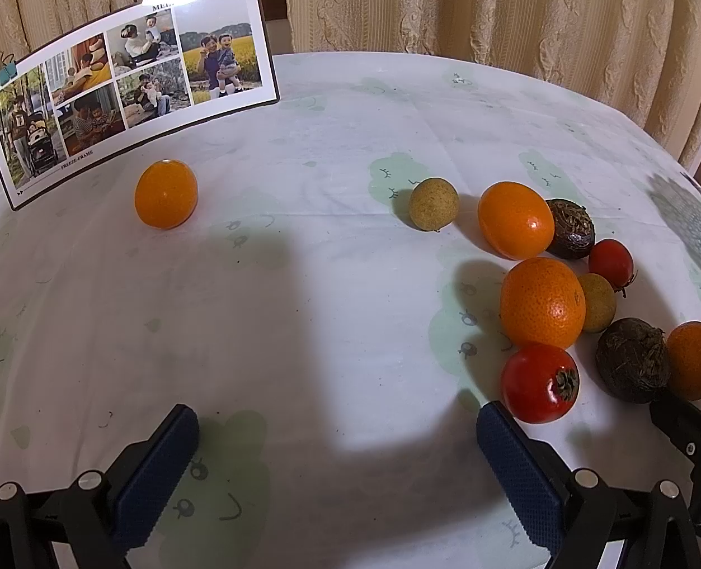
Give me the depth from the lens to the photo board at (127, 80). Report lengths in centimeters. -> 22.3 centimeters
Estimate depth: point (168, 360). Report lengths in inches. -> 4.8 inches
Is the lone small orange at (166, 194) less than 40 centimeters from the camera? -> Yes
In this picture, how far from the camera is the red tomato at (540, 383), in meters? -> 0.095 meters
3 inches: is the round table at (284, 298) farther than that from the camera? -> Yes
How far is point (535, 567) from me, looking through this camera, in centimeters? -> 7.4 centimeters
